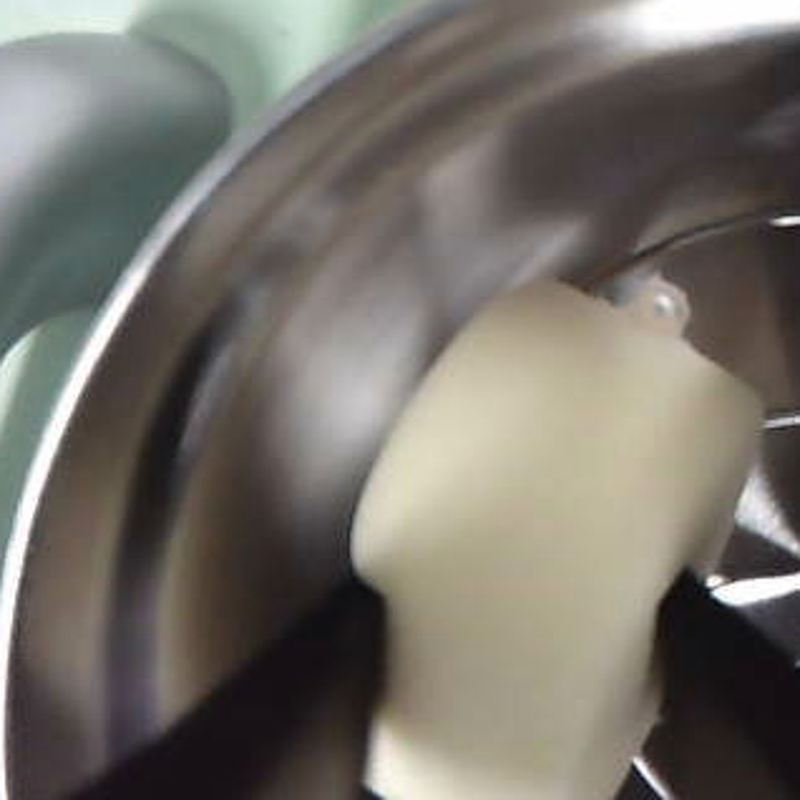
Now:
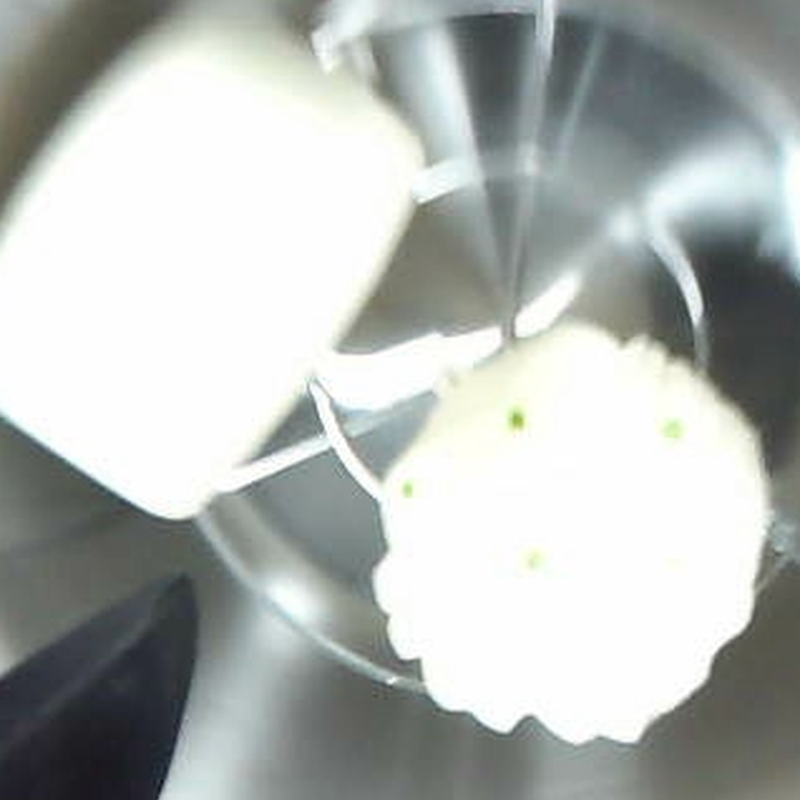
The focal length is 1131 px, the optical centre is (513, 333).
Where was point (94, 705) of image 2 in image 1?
on the gripper
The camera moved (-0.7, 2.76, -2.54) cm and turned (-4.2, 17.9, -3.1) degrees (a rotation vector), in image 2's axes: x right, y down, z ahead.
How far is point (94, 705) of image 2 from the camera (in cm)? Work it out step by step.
In image 1: it moves with the camera, so can't triangulate
Depth by eye ~ 9.7 cm
